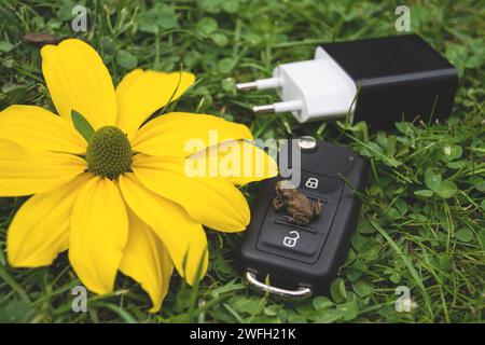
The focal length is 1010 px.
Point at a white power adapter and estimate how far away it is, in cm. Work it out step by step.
Position in the image: (363, 82)
Endpoints: (238, 88), (456, 78)
Size in pixels = sqrt((456 - 238)^2 + (88 - 78)^2) = 218 px
Actual size: about 8.8 cm
Depth = focal length * actual size / size in pixels = 1010 * 8.8 / 218 = 40.8 cm
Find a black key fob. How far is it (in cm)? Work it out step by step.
Position in the image: (304, 222)
Endpoints: (268, 290), (343, 148)
Size in pixels = sqrt((343 - 268)^2 + (290 - 148)^2) = 161 px
Actual size: about 5.7 cm
Depth = focal length * actual size / size in pixels = 1010 * 5.7 / 161 = 35.8 cm
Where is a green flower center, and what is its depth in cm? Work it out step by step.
Position in the image: (109, 152)
Endpoints: (107, 126), (110, 178)
Size in pixels = sqrt((110 - 107)^2 + (178 - 126)^2) = 52 px
Actual size: about 1.8 cm
Depth = focal length * actual size / size in pixels = 1010 * 1.8 / 52 = 35.0 cm
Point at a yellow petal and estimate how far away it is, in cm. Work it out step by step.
Position in the image: (185, 134)
Endpoints: (133, 139), (248, 128)
Size in pixels = sqrt((248 - 133)^2 + (139 - 128)^2) = 116 px
Actual size: about 4.2 cm
Depth = focal length * actual size / size in pixels = 1010 * 4.2 / 116 = 36.6 cm
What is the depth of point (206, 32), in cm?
45.4
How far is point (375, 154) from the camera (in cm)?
39.7
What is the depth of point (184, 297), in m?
0.348
